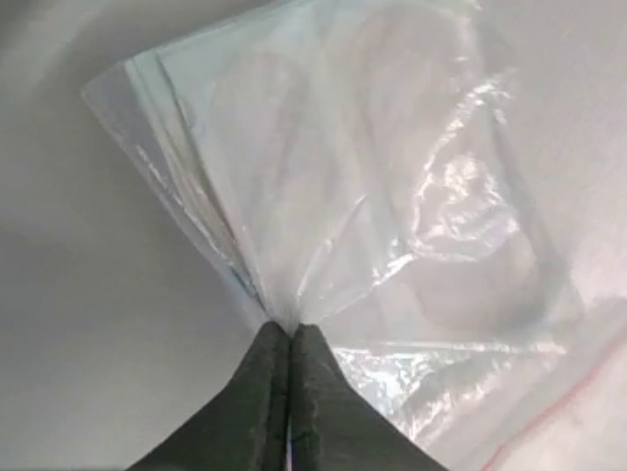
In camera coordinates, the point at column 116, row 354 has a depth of 7.1 in.
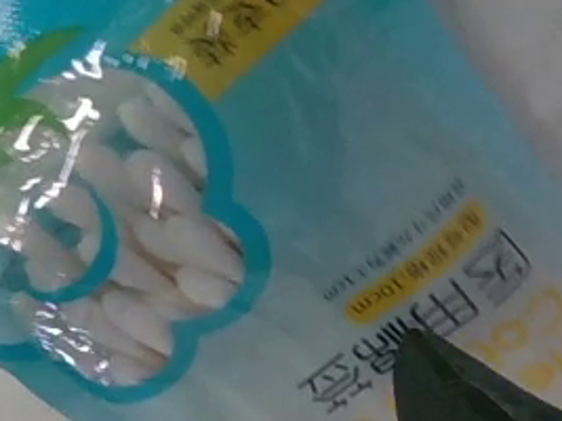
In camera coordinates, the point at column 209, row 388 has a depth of 6.0 in.
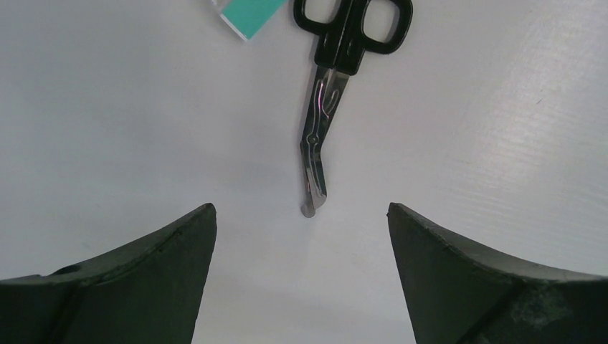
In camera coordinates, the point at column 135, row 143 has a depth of 8.5 in.
